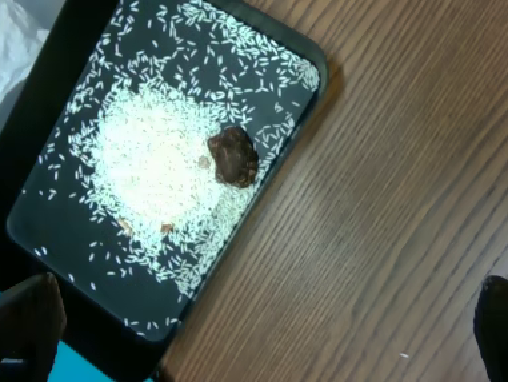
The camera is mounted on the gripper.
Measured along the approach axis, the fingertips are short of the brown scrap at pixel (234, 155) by 19.9 cm.
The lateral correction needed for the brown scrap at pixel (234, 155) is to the left.
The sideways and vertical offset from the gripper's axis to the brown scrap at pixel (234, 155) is 2.4 cm left and 6.4 cm down.
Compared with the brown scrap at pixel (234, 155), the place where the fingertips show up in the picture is lower.
